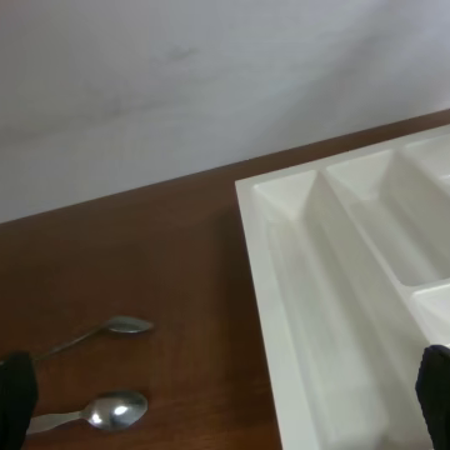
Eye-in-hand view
- need to line the fingers up with the spoon @ (116, 410), which way, left or right?
= left
- Is the white container @ (438, 238) left or right of the robot hand?
= right
- wrist camera vertical offset from the tool axis to the spoon @ (116, 410)
Report lengths in cm. A rough figure will do.
= down by 17
